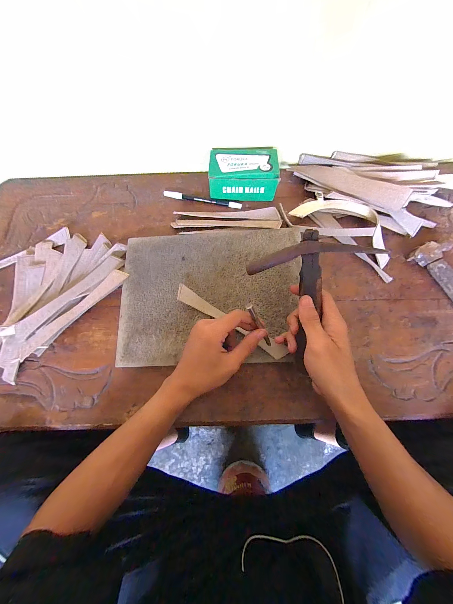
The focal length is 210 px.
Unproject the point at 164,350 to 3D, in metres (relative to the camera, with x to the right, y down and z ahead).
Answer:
(-0.091, 0.070, 0.307)

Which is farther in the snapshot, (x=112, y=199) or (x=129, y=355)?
(x=112, y=199)

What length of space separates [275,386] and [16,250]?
0.504 meters

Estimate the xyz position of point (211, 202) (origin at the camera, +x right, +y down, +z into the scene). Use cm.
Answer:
(-2.9, -18.4, 39.3)

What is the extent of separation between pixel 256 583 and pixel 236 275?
0.446 metres

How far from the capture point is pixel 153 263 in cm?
34.9

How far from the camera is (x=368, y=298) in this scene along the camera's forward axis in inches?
13.47

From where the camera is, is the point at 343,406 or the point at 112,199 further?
the point at 112,199

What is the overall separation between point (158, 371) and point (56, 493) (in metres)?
0.164

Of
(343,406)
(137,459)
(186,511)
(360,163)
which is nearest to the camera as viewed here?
(343,406)

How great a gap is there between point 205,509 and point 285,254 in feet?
1.441

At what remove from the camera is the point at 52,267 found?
356mm

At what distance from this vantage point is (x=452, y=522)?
0.212m

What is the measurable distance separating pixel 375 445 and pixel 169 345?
26.8cm

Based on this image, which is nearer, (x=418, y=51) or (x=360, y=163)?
(x=360, y=163)

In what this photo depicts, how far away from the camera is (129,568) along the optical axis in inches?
11.34

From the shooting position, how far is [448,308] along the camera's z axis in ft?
1.089

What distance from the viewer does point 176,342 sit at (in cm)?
31.0

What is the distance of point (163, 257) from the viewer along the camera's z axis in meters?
0.351

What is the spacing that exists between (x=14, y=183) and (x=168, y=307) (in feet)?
1.441

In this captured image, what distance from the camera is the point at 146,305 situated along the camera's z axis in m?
0.327

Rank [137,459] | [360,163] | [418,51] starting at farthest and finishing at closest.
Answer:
[418,51] > [360,163] > [137,459]

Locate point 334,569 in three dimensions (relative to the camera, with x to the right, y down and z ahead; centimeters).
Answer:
(14.5, 35.9, 28.3)
